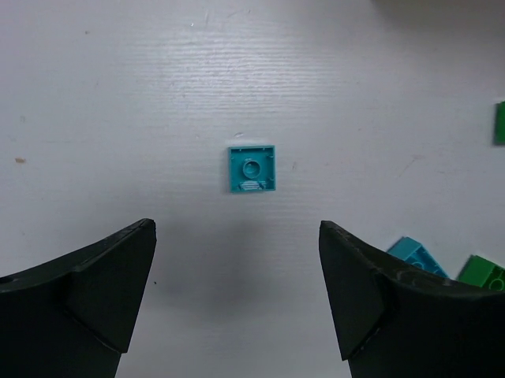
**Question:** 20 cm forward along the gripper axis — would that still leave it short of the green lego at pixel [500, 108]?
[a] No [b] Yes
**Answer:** a

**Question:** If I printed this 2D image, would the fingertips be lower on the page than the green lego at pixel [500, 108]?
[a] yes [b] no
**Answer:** a

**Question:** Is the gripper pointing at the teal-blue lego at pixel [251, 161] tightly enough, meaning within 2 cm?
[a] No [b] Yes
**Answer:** a

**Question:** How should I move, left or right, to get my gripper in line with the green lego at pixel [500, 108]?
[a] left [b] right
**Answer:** b

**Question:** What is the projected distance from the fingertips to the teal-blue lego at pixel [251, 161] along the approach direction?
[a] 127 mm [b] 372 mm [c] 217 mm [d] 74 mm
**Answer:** d

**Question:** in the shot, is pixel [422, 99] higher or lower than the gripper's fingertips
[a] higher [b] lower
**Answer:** a

